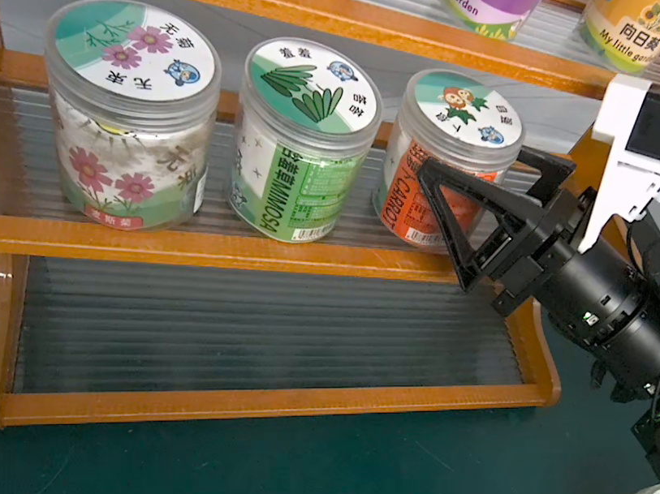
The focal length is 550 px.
> open gripper how much for the seed jar @ 134,74?
78 mm
> what is distance of the seed jar @ 134,74 to the camera
268 mm
